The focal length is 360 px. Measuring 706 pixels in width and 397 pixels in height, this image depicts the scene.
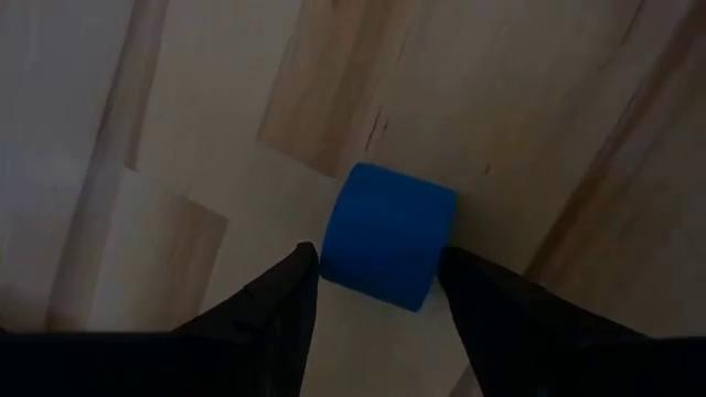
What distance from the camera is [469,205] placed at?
9.7 centimetres

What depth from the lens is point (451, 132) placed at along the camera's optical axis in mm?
94

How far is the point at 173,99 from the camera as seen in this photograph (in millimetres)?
111

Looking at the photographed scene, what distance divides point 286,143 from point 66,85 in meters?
0.081

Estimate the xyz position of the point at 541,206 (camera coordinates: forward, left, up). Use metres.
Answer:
(0.093, -0.048, -0.001)

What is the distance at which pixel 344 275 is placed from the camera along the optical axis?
0.091 meters

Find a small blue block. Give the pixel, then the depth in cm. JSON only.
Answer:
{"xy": [330, 248], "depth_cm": 9.0}

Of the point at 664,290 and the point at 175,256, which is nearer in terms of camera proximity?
the point at 664,290

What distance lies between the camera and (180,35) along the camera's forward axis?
106mm

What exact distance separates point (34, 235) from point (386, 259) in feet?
0.466

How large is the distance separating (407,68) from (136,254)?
113 mm

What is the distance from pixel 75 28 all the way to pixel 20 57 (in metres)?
0.026

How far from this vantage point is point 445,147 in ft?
0.314

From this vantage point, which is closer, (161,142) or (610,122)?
(610,122)

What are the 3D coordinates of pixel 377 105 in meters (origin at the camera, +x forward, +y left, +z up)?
(0.097, -0.006, 0.026)

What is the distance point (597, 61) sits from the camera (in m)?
0.083

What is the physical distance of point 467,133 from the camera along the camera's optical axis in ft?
0.307

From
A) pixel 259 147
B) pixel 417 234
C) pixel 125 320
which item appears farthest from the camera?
pixel 125 320
